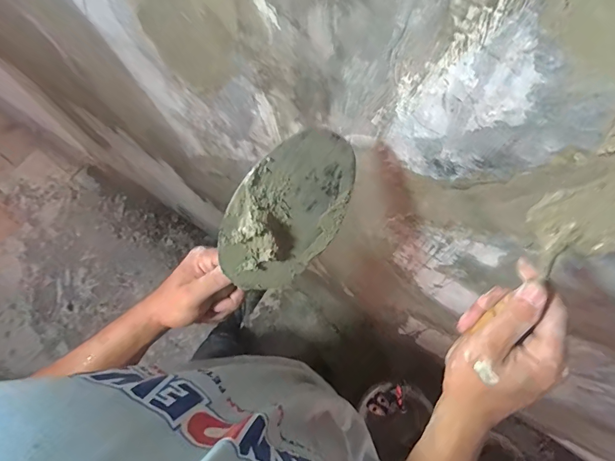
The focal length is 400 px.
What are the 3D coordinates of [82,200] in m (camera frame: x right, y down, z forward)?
(-1.197, -0.162, 2.273)

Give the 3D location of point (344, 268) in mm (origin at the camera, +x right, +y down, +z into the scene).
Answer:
(116, 117, 1211)

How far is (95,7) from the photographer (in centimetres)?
56.7

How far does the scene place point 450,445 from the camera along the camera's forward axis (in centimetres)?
31.3

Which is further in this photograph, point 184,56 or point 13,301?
point 13,301

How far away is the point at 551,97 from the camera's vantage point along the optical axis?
0.228 meters

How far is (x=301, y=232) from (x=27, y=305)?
2.235 metres

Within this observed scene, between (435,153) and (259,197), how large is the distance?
16.7 cm

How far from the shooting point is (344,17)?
27.4 centimetres

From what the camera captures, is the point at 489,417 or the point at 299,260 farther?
the point at 299,260

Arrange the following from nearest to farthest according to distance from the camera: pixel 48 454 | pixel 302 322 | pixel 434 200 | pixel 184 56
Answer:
pixel 48 454
pixel 434 200
pixel 184 56
pixel 302 322

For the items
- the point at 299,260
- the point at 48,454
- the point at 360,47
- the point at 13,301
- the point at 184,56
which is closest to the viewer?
the point at 48,454

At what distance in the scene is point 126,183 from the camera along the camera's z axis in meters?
2.210

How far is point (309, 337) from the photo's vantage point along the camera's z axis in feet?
4.693

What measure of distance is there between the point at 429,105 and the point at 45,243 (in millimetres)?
2355

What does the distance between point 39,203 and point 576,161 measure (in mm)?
2636

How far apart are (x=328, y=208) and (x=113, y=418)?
229 mm

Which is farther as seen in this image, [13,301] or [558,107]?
[13,301]

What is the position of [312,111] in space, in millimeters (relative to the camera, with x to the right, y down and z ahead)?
(7, -130, 433)

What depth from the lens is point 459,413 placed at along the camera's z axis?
30.6 centimetres

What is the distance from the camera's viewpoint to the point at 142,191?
219.0cm

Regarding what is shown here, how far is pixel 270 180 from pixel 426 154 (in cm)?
15.1

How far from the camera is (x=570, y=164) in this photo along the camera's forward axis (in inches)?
10.39
